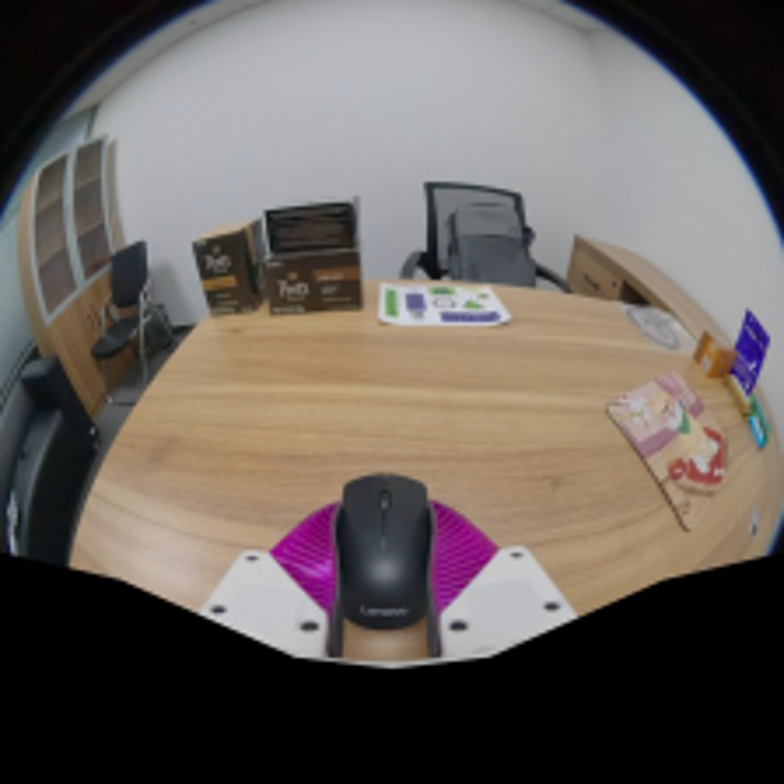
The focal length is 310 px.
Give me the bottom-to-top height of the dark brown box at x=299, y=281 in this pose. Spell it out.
Three inches.
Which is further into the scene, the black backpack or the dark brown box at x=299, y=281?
The black backpack.
